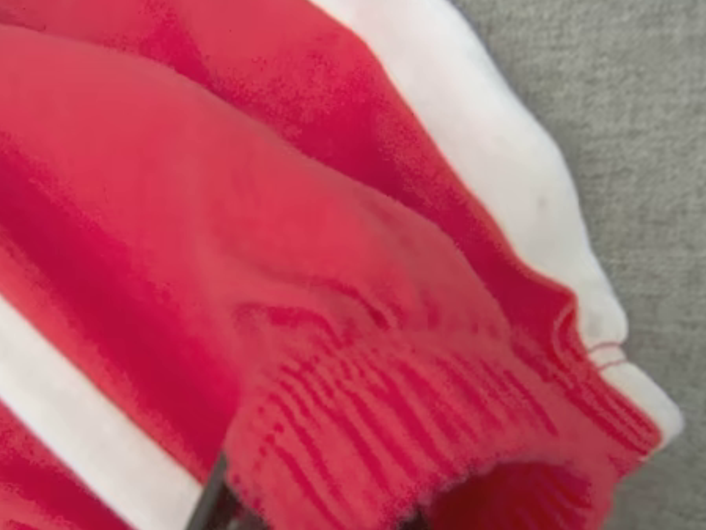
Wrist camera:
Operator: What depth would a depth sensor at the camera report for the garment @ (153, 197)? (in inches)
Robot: Roughly 5.9 inches.
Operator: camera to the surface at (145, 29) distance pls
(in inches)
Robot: Roughly 8.9 inches.
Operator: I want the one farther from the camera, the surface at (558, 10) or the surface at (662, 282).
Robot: The surface at (558, 10).
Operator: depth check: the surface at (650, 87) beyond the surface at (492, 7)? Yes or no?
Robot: No.
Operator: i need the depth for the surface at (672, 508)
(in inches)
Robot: Roughly 5.3 inches.
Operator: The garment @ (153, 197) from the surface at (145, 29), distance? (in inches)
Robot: Roughly 3.8 inches.
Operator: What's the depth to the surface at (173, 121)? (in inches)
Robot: Roughly 6.1 inches.
